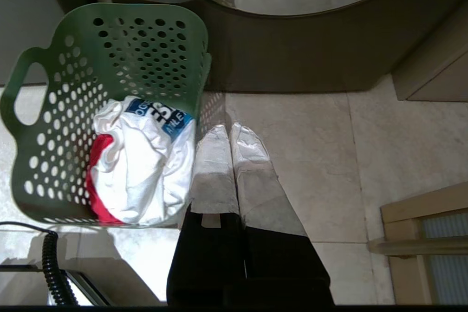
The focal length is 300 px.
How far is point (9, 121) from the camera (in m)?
0.419
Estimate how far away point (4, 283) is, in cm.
42.6
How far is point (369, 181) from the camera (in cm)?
71.7
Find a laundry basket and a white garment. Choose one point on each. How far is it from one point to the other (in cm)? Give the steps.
Laundry basket: pixel (127, 48), depth ≈ 62.4 cm
White garment: pixel (140, 172), depth ≈ 57.8 cm
Offset across the image ≈ 25.4 cm
Depth offset = 62.4 - 57.8 = 4.6 cm
Straight-line distance = √(offset across the image² + depth offset²) = √(25.4² + 4.6²) = 25.8 cm
